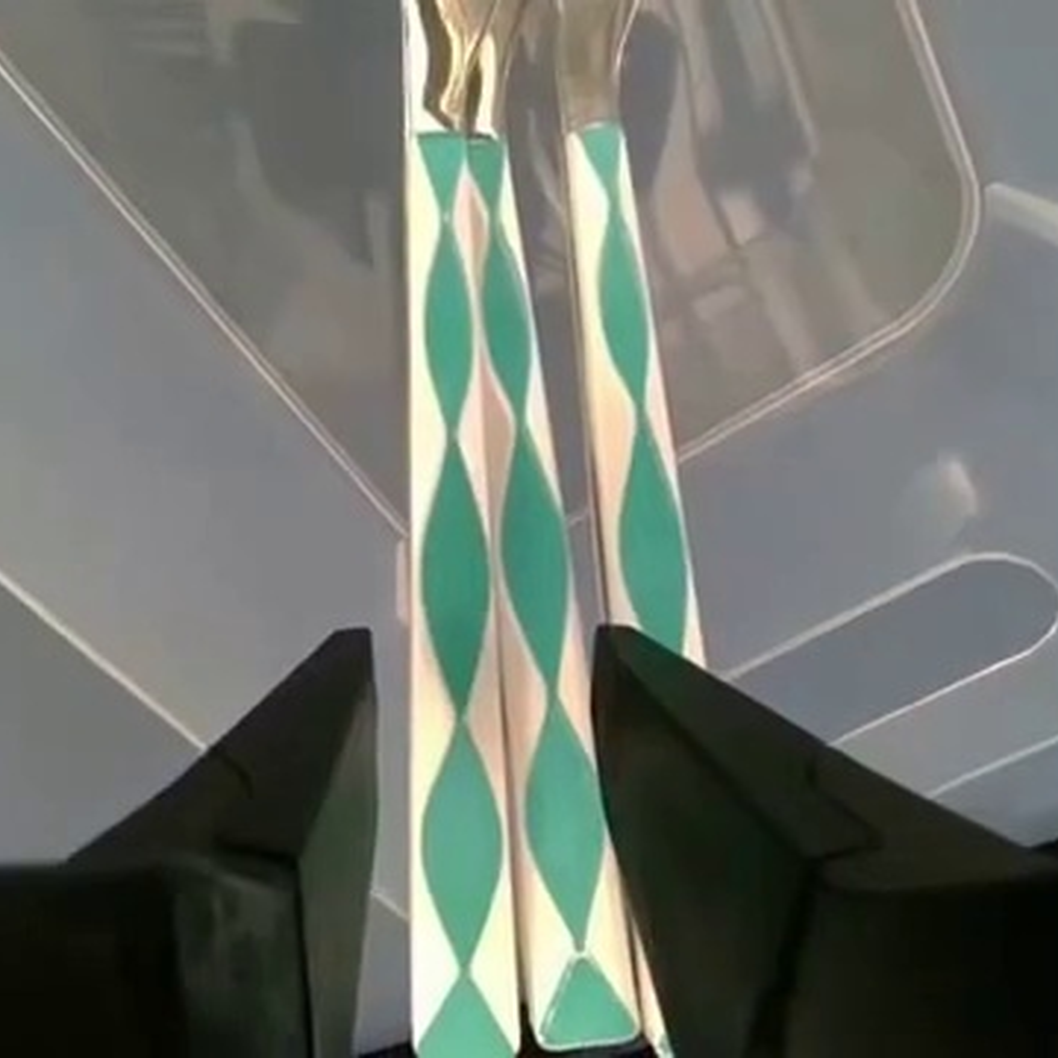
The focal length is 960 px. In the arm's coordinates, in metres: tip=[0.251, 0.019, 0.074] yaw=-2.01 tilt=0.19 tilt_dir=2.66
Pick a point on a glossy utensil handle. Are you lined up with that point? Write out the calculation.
Glossy utensil handle: at (568, 906)
Where the gripper would land: (483, 651)
Offset right in the image ≈ 0.013 m
Offset up in the image ≈ -0.034 m
Image right, in the arm's axes = (cos(yaw), sin(yaw)) = (cos(-2.01), sin(-2.01)) = (-0.425, -0.905)
Image up, in the arm's axes = (-sin(yaw), cos(yaw)) = (0.905, -0.425)
Move = offset right * image right + offset up * image up = 0.013 * (-0.425, -0.905) + (-0.034) * (0.905, -0.425) = (-0.036, 0.003) m
New position = tip + move = (0.251, 0.019) + (-0.036, 0.003) = (0.215, 0.022) m
Distance to move = sqrt((-0.036)^2 + 0.003^2) = 0.036 m
Lined up (within 0.02 m)? 0.036 >= 0.02, so no
